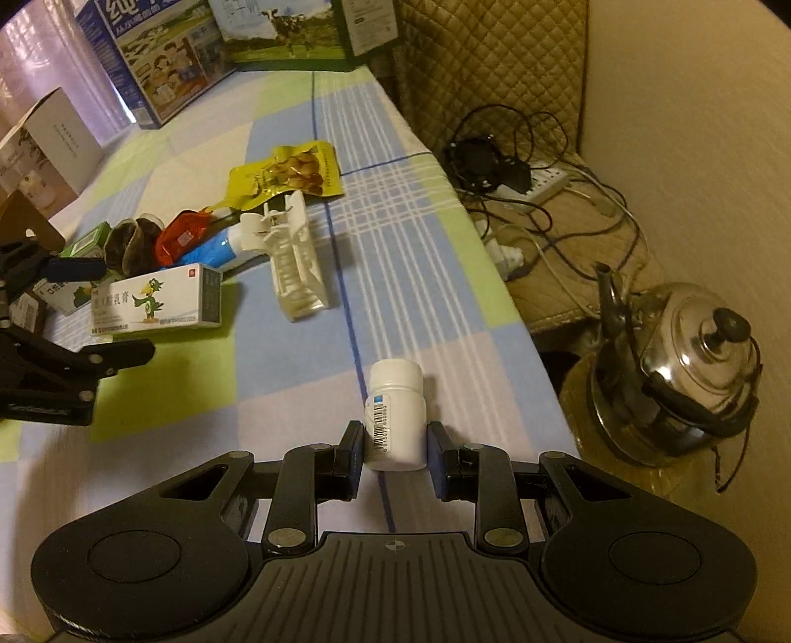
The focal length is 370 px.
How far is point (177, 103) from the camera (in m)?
0.420
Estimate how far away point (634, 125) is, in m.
0.481
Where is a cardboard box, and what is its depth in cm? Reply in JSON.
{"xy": [182, 296], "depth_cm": 19.8}
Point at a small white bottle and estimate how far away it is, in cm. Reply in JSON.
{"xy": [394, 405], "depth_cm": 13.5}
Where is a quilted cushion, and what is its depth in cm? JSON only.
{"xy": [465, 54], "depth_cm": 49.2}
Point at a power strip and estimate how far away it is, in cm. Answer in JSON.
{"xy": [548, 181], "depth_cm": 62.2}
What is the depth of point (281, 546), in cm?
5.4
